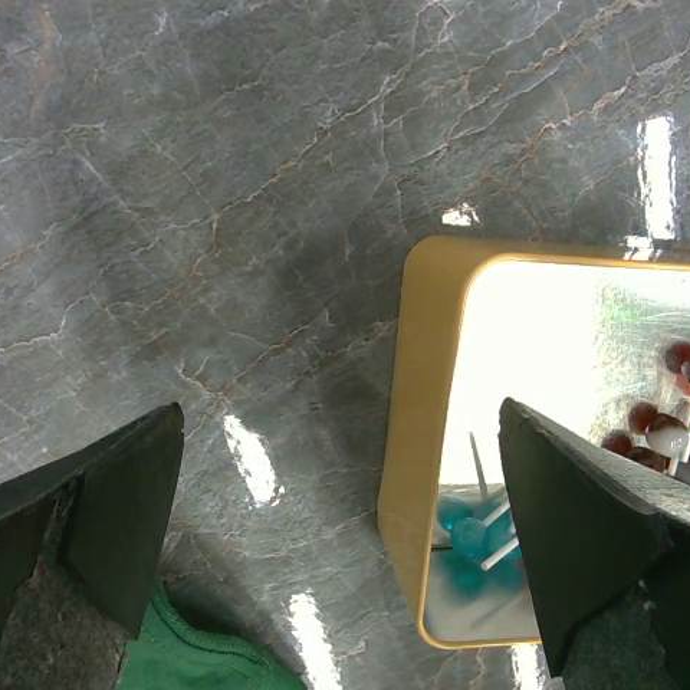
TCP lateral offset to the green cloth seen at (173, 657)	left by 5.1 cm
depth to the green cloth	16.9 cm
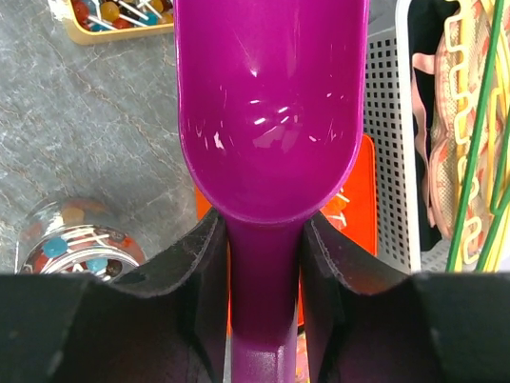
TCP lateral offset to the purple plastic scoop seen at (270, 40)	right by 0.2 cm
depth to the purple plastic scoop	12.8 cm
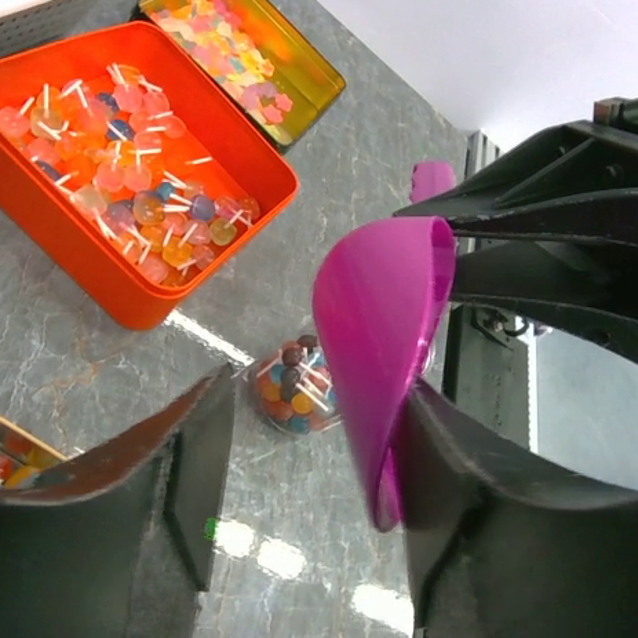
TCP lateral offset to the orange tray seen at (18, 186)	left by 18.0 cm
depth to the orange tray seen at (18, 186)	32.9 cm
